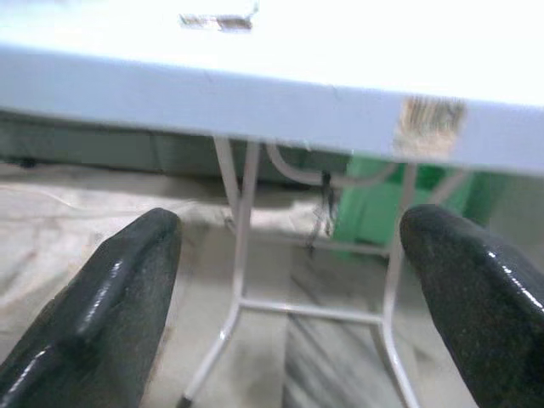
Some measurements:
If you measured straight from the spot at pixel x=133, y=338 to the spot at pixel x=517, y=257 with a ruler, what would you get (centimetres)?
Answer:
7.6 cm.
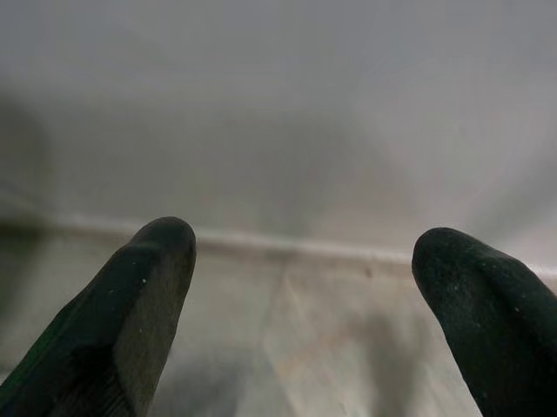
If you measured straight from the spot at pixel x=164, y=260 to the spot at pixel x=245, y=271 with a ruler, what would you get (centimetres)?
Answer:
70.3 cm.
